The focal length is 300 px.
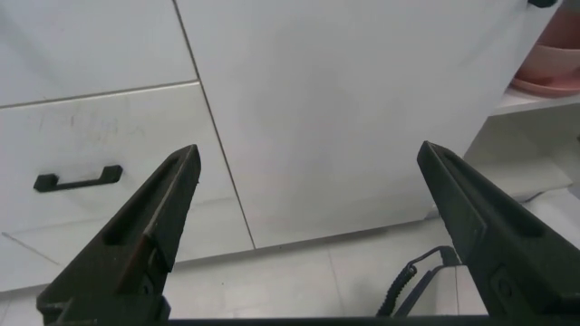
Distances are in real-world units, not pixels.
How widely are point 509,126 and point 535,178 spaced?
0.171m

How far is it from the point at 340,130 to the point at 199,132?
17.8cm

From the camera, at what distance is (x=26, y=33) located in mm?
241

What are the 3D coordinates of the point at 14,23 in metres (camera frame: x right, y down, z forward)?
(-0.218, -0.113, 0.235)

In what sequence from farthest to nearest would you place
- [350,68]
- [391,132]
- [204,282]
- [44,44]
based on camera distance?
[204,282] > [391,132] > [350,68] > [44,44]

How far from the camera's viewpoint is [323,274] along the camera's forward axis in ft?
2.338

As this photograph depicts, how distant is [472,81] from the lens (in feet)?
1.203

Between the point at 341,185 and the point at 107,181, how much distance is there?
0.340 m

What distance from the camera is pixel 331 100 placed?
0.350 meters

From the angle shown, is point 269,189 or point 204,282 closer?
point 269,189

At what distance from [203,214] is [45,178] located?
0.215 meters

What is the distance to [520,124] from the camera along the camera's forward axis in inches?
31.65

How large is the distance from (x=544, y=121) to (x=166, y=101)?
87.9 cm

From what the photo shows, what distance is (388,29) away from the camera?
291 millimetres

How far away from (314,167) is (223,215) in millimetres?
181

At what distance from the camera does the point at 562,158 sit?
0.715m

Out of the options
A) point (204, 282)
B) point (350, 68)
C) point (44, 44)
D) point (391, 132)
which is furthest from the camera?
point (204, 282)

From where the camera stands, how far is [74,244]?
508 millimetres

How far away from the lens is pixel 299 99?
340 mm

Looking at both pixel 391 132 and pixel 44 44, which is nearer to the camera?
pixel 44 44

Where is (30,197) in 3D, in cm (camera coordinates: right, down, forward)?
(-34.8, 4.2, 39.5)

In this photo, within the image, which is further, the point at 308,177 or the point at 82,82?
the point at 308,177

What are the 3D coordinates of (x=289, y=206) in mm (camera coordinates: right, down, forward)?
(0, 69, 523)
